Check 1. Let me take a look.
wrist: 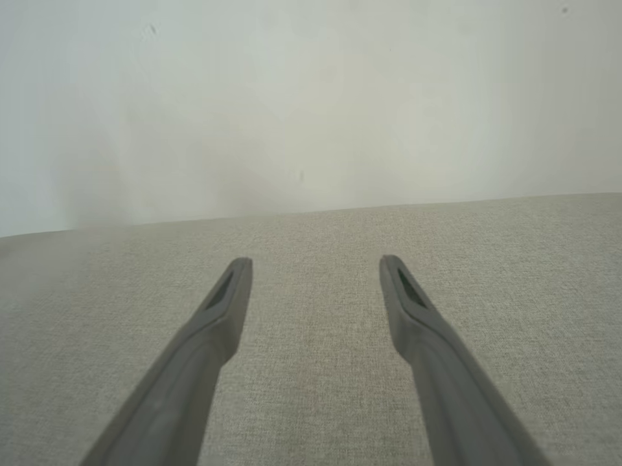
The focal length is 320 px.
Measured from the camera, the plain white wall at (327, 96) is 19.7 in away.
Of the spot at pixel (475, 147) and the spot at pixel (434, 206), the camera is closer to the spot at pixel (434, 206).
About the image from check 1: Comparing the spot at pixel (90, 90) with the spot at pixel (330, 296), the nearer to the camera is the spot at pixel (330, 296).
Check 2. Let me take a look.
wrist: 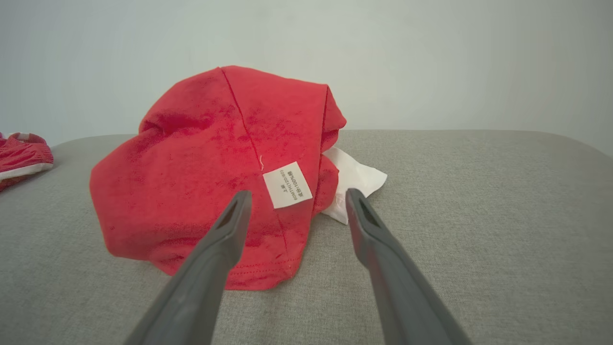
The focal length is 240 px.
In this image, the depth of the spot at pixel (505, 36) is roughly 16.8 in.
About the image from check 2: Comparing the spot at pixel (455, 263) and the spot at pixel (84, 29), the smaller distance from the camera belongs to the spot at pixel (455, 263).
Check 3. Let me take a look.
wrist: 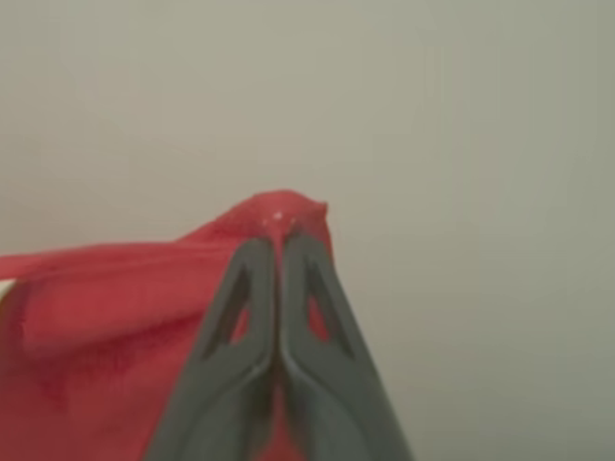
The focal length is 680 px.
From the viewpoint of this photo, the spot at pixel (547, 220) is 14.6 in away.
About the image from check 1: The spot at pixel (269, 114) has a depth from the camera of 20.7 in.
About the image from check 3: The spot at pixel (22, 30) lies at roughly 15.4 in from the camera.
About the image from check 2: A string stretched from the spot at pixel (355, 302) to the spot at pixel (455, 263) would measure 3.3 in.
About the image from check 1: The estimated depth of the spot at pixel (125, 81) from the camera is 21.2 in.
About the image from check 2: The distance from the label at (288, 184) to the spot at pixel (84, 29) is 30.5 in.
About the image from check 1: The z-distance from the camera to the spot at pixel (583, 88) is 17.1 in.
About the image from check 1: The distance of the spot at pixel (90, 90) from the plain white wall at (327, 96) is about 15.7 in.
